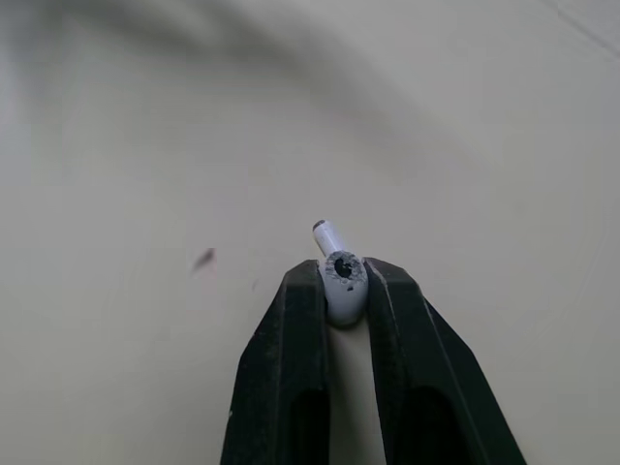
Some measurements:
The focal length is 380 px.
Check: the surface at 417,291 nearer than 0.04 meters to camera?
no
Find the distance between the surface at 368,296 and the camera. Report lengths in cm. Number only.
8.7
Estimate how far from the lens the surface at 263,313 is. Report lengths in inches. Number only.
3.9
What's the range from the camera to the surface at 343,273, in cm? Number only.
9.0
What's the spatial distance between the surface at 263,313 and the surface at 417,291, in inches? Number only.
1.6
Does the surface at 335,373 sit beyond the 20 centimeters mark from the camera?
no
